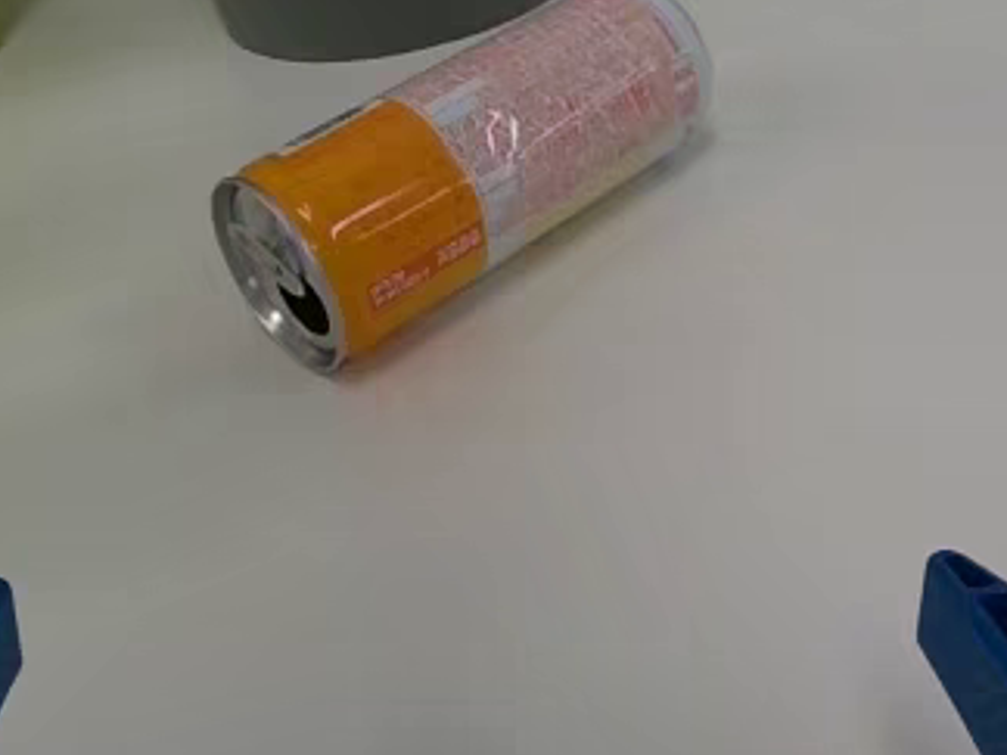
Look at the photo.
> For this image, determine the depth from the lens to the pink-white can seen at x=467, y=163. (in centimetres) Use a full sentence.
The range from the camera to the pink-white can seen at x=467, y=163 is 29.0 centimetres.
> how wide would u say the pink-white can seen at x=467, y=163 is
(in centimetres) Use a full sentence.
The breadth of the pink-white can seen at x=467, y=163 is about 5.1 centimetres.
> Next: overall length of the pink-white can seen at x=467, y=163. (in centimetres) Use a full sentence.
Based on the photo, the length of the pink-white can seen at x=467, y=163 is estimated at 13.6 centimetres.
